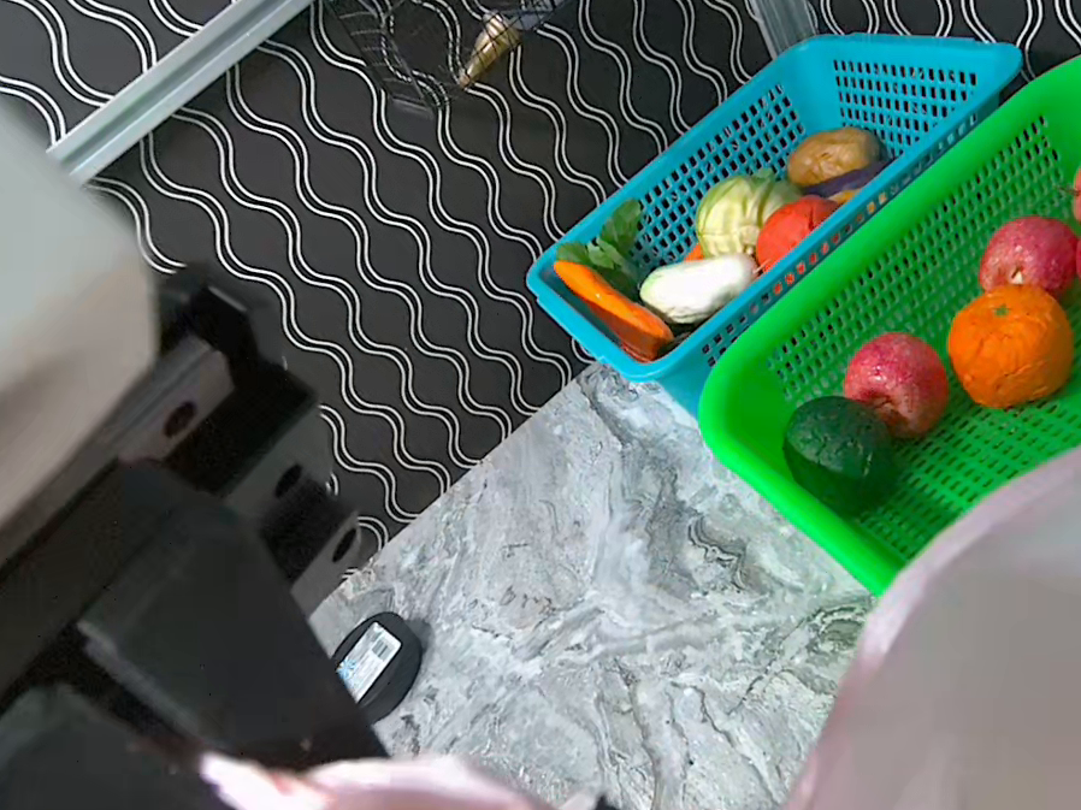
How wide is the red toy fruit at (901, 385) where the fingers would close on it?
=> 6.1cm
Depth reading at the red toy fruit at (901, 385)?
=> 48.5cm
